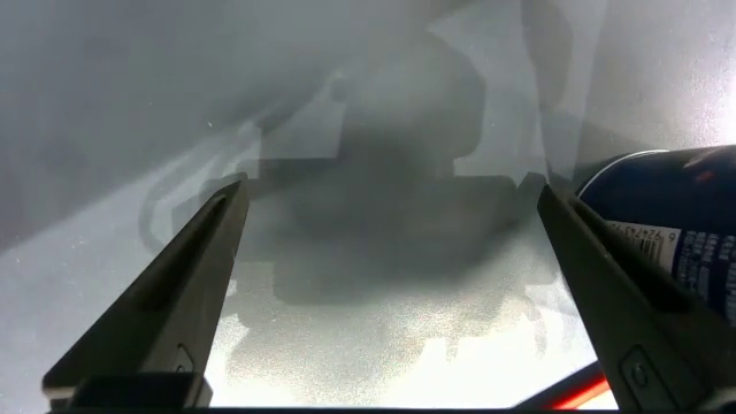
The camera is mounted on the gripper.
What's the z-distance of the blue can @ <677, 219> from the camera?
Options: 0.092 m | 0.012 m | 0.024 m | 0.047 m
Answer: 0.092 m
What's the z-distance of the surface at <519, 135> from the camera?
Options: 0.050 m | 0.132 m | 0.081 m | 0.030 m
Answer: 0.132 m
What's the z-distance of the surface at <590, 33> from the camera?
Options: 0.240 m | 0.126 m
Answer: 0.126 m
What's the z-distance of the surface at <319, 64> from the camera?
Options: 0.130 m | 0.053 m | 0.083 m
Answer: 0.130 m
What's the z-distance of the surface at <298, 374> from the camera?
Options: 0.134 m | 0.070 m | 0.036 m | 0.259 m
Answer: 0.134 m
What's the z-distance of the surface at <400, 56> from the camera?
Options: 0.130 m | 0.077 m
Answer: 0.130 m
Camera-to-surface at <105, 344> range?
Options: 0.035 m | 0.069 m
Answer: 0.069 m
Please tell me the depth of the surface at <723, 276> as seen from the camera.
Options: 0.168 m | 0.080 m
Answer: 0.080 m
